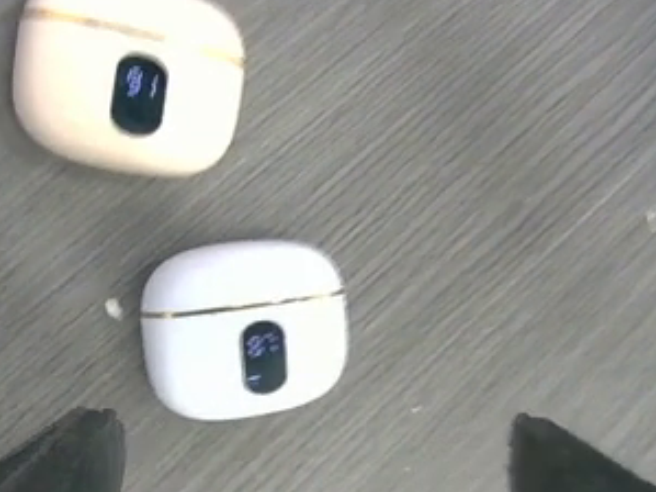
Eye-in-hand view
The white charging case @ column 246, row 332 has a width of 53 millimeters.
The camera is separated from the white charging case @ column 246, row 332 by 214 millimeters.
